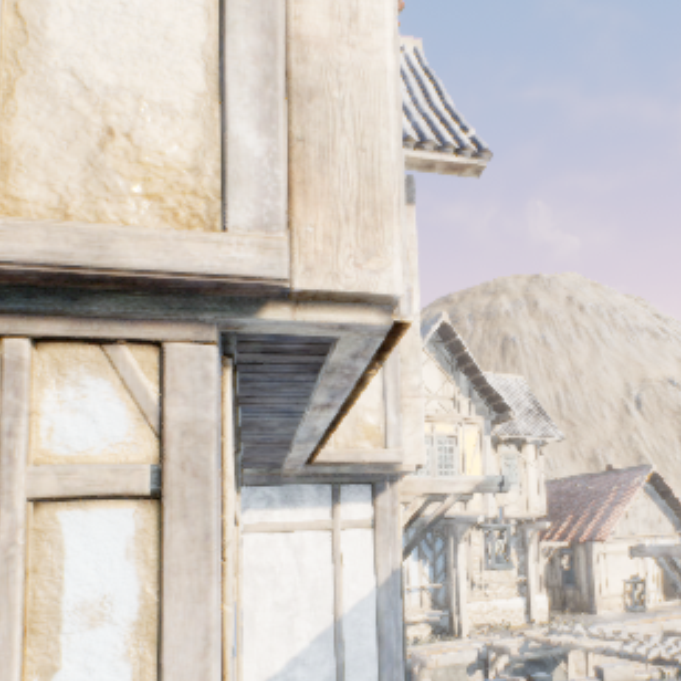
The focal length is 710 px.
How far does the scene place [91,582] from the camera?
2.08 metres

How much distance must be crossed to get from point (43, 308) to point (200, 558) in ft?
2.69

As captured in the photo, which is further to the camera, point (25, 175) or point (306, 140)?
point (306, 140)

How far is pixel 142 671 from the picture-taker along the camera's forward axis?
2023mm

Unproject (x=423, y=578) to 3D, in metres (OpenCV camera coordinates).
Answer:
(2.69, 7.76, 22.05)

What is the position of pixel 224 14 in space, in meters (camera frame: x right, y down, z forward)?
(-0.31, -0.94, 2.37)

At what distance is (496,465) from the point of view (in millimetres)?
25368

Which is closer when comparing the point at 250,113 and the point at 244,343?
the point at 250,113

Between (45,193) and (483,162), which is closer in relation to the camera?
(45,193)

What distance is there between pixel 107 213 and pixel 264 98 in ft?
1.87

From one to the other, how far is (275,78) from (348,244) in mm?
531

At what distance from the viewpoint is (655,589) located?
2724 cm

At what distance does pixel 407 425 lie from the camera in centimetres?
688

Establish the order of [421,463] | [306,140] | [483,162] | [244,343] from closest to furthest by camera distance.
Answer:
1. [306,140]
2. [244,343]
3. [421,463]
4. [483,162]

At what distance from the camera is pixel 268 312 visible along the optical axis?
2265 mm

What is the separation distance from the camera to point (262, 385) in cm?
332

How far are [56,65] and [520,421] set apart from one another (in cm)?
2569

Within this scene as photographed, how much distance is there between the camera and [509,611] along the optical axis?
958 inches

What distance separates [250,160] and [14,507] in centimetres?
118

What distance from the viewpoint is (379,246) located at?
2265 mm

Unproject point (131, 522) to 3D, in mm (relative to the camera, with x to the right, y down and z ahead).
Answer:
(-588, 543, 2139)

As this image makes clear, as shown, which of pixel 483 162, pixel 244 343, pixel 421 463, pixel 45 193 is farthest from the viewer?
pixel 483 162

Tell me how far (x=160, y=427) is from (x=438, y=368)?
20.0m
